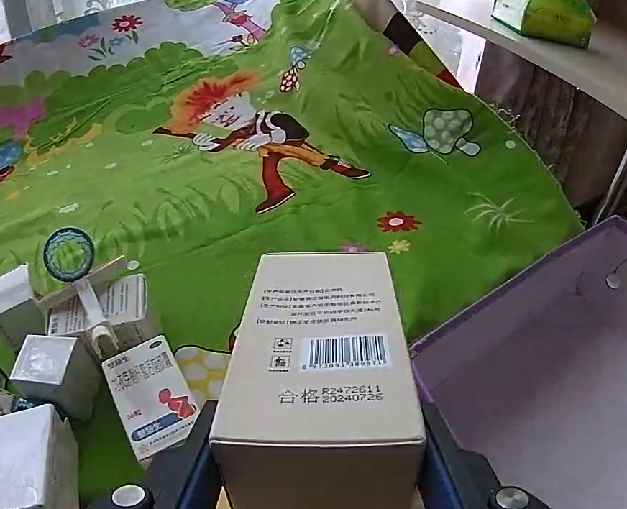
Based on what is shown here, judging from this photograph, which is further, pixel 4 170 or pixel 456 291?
pixel 4 170

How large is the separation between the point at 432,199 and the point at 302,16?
314mm

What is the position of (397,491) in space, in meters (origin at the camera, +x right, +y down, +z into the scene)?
(0.021, 0.058, 0.096)

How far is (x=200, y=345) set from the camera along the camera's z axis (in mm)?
278

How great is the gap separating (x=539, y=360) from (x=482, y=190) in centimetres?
17.3

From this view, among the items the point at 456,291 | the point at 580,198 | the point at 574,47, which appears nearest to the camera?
the point at 456,291

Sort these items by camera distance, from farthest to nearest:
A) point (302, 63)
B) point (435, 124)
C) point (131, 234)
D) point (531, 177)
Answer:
1. point (302, 63)
2. point (435, 124)
3. point (531, 177)
4. point (131, 234)

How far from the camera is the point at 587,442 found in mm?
318

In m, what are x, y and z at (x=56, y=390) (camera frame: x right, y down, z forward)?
(-0.142, 0.071, 0.206)

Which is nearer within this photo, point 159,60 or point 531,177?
point 531,177

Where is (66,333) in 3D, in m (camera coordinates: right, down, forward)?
(-0.149, 0.045, 0.235)

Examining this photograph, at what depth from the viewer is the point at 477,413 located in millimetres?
344

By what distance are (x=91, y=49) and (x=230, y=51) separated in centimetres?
20.3

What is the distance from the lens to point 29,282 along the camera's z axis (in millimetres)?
262

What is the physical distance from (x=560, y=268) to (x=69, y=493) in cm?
40.4

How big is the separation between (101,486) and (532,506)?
230mm

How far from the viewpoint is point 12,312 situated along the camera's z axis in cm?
24.9

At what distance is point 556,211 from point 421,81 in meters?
0.189

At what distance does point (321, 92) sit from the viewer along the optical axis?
45.6 cm

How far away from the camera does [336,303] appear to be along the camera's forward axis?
13.4cm

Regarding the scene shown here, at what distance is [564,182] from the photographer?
3.965ft

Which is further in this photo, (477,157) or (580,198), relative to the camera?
(580,198)

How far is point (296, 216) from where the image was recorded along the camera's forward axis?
369 millimetres
